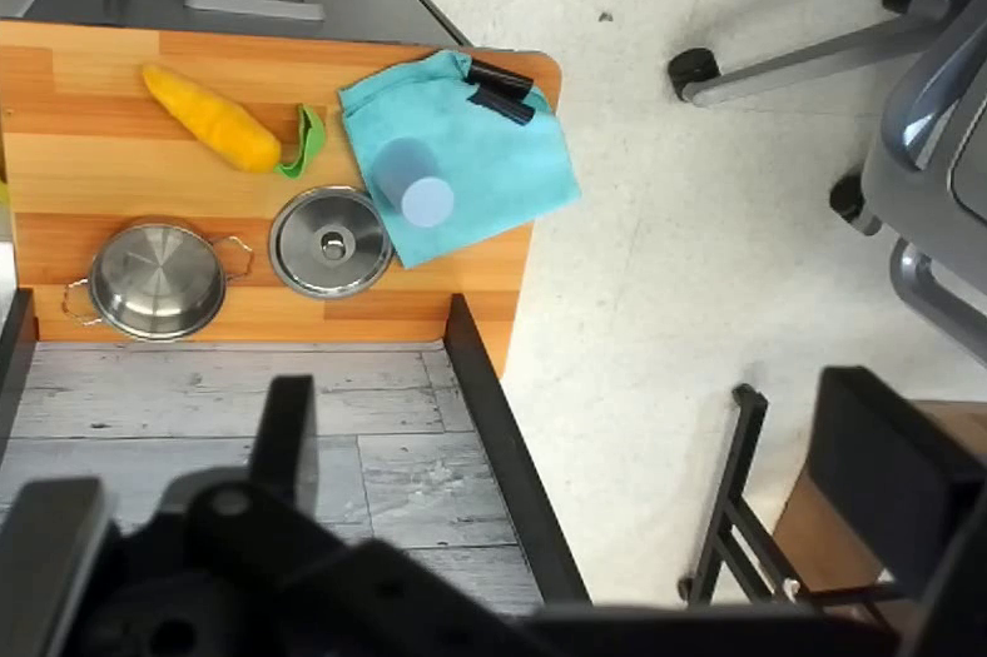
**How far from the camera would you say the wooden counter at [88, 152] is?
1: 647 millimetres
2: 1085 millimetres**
1

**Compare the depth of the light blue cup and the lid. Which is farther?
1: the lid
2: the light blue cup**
1

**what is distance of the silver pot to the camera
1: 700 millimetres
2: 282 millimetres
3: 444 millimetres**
1

